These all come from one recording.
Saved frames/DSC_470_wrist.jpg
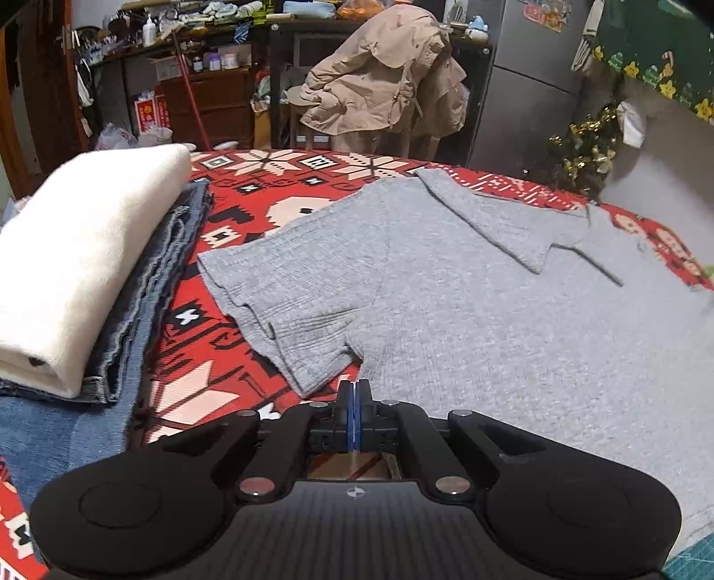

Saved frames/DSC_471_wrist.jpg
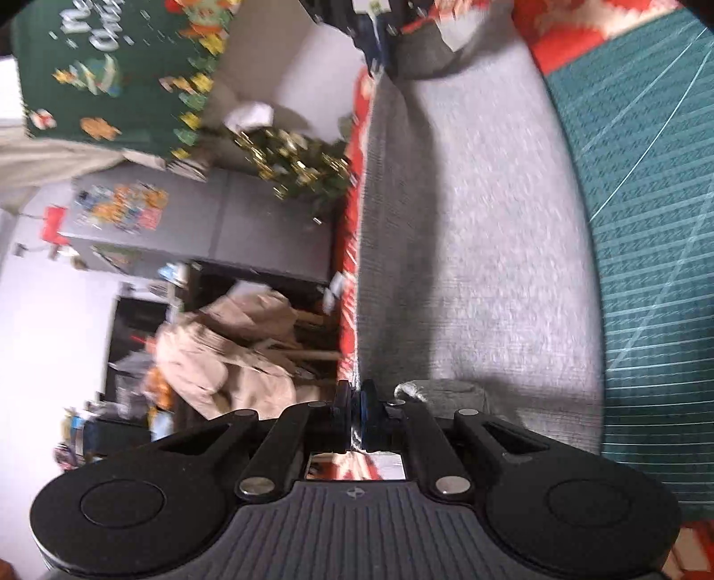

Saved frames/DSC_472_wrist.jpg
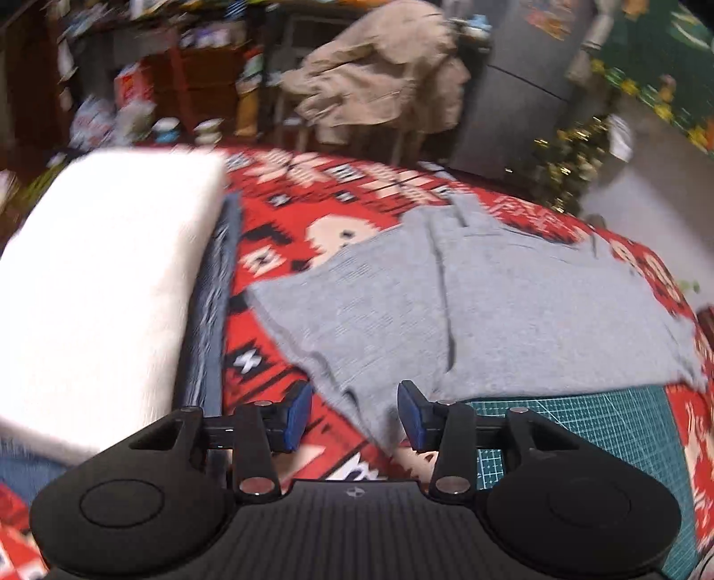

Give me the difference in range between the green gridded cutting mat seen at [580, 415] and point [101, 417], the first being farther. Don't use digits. One hundred twenty-one millimetres.
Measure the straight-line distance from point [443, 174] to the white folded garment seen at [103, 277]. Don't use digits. One thousand six hundred five millimetres.
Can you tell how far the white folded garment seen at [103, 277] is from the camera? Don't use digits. One hundred twenty millimetres.
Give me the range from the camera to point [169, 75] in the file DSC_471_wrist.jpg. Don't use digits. Seven hundred sixty-seven millimetres.
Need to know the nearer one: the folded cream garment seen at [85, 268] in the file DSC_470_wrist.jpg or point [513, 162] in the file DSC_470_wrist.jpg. The folded cream garment seen at [85, 268] in the file DSC_470_wrist.jpg.
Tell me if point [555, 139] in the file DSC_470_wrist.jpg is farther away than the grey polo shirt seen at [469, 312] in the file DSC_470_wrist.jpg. Yep.
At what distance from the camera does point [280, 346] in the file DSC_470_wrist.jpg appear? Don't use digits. One hundred seventy-five millimetres.
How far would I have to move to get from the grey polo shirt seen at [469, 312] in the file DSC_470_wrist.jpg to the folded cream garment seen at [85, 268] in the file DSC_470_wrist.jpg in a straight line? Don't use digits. Two hundred thirty millimetres.
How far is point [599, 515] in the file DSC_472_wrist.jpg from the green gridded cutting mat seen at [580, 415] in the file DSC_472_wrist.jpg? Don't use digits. Two hundred eighteen millimetres.
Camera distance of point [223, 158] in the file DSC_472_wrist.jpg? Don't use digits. Two hundred six millimetres.
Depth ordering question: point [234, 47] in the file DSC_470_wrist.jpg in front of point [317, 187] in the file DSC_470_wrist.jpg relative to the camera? Nope.
